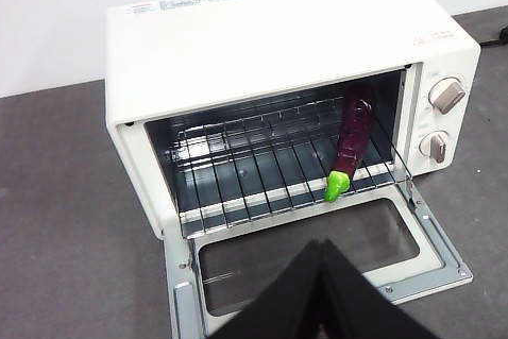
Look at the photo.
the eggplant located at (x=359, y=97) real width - 1.3 in
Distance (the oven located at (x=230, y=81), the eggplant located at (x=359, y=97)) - 6.4 in
